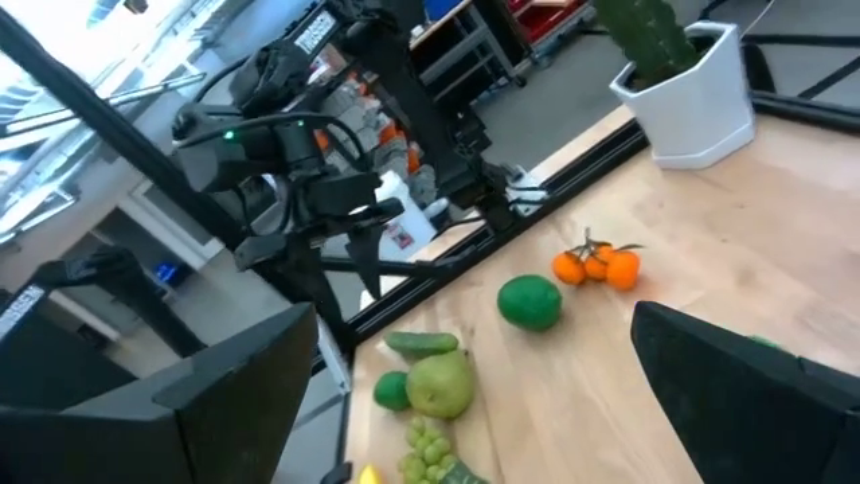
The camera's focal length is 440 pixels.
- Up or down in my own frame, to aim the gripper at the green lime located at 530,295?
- Move the gripper down.
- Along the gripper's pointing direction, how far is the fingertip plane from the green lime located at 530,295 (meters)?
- Roughly 0.369 m ahead of the tips.
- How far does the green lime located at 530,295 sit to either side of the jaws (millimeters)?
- Best guess: 106 mm right.
